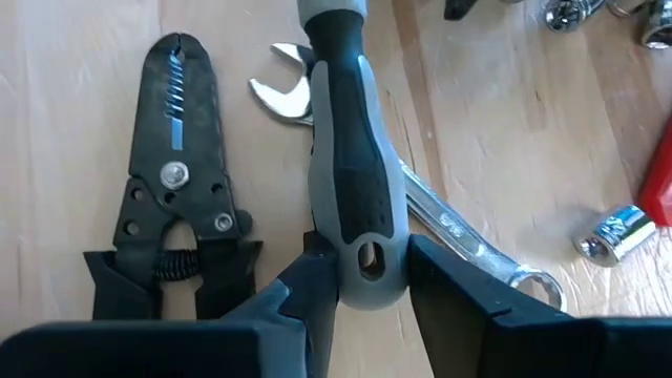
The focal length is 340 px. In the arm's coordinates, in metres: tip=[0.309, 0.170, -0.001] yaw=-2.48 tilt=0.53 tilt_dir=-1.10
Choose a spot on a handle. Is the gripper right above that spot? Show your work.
Handle: at (352, 179)
Where the gripper would land: (375, 248)
Error right in the picture ≈ -0.009 m
Error up in the picture ≈ 0.020 m
Picture right, in the arm's axes = (cos(yaw), sin(yaw)) = (cos(-2.48), sin(-2.48)) = (-0.789, -0.614)
Picture up, in the arm's axes = (-sin(yaw), cos(yaw)) = (0.614, -0.789)
Move = error right × picture right + error up × picture up = -0.009 × (-0.789, -0.614) + 0.020 × (0.614, -0.789) = (0.019, -0.010) m
Goal = tip + move = (0.309, 0.170) + (0.019, -0.010) = (0.328, 0.160) m
Distance to move = √(0.019² + (-0.010)²) = 0.021 m
Lined up (within 0.02 m)? 0.021 ≥ 0.02, so no
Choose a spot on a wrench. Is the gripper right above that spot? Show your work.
Wrench: at (462, 236)
Where the gripper would land: (375, 248)
Error right in the picture ≈ 0.035 m
Error up in the picture ≈ 0.004 m
Picture right, in the arm's axes = (cos(yaw), sin(yaw)) = (cos(-2.48), sin(-2.48)) = (-0.789, -0.614)
Picture up, in the arm's axes = (-sin(yaw), cos(yaw)) = (0.614, -0.789)
Move = error right × picture right + error up × picture up = 0.035 × (-0.789, -0.614) + 0.004 × (0.614, -0.789) = (-0.025, -0.025) m
Goal = tip + move = (0.309, 0.170) + (-0.025, -0.025) = (0.284, 0.145) m
Distance to move = √((-0.025)² + (-0.025)²) = 0.035 m
Lined up (within 0.02 m)? 0.035 ≥ 0.02, so no
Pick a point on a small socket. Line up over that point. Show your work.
Small socket: at (614, 231)
Where the gripper would land: (375, 248)
Error right in the picture ≈ 0.091 m
Error up in the picture ≈ 0.006 m
Picture right, in the arm's axes = (cos(yaw), sin(yaw)) = (cos(-2.48), sin(-2.48)) = (-0.789, -0.614)
Picture up, in the arm's axes = (-sin(yaw), cos(yaw)) = (0.614, -0.789)
Move = error right × picture right + error up × picture up = 0.091 × (-0.789, -0.614) + 0.006 × (0.614, -0.789) = (-0.068, -0.061) m
Goal = tip + move = (0.309, 0.170) + (-0.068, -0.061) = (0.241, 0.109) m
Distance to move = √((-0.068)² + (-0.061)²) = 0.091 m
Lined up to begin with (within 0.02 m)? 0.091 ≥ 0.02, so no
